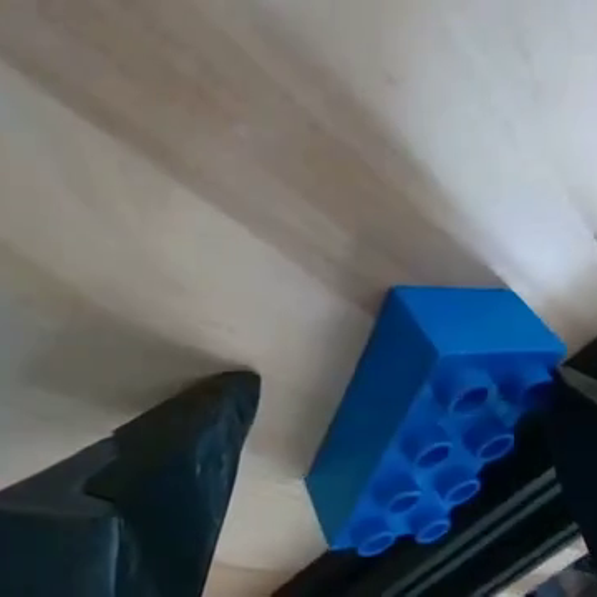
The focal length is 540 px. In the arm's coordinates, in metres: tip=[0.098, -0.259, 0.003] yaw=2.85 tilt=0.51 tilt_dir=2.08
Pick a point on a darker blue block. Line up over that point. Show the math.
Darker blue block: at (436, 413)
Where the gripper would land: (390, 393)
Gap right in the picture ~ 0.004 m
Gap up in the picture ~ 0.003 m
Picture right, in the arm's axes = (cos(yaw), sin(yaw)) = (cos(2.85), sin(2.85)) = (-0.958, 0.287)
Picture up, in the arm's axes = (-sin(yaw), cos(yaw)) = (-0.287, -0.958)
Move = gap right * picture right + gap up * picture up = 0.004 * (-0.958, 0.287) + 0.003 * (-0.287, -0.958) = (-0.005, -0.002) m
Goal = tip + move = (0.098, -0.259) + (-0.005, -0.002) = (0.093, -0.261) m
Distance to move = sqrt((-0.005)**2 + (-0.002)**2) = 0.005 m
Lined up to begin with (within 0.02 m)? 0.005 < 0.02, so yes
